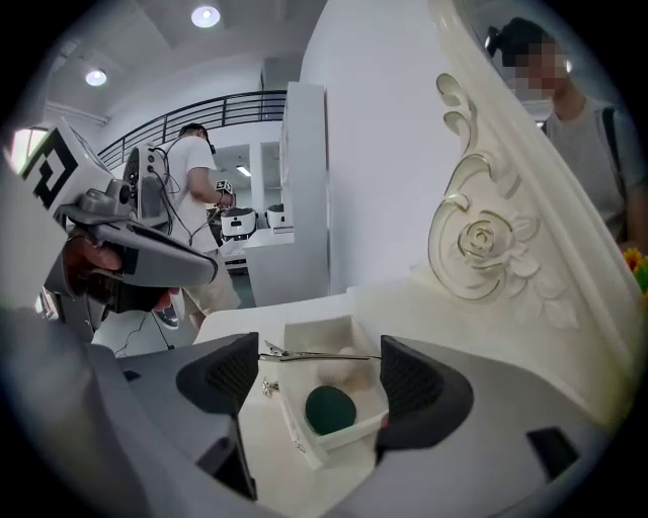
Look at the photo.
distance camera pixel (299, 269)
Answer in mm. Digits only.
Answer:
1095
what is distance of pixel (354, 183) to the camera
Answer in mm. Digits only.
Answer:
587
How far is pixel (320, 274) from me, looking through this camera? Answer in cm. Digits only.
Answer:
115
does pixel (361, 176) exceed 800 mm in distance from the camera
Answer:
nope
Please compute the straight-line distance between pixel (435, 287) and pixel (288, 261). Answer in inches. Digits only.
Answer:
37
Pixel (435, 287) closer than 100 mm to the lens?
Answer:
nope
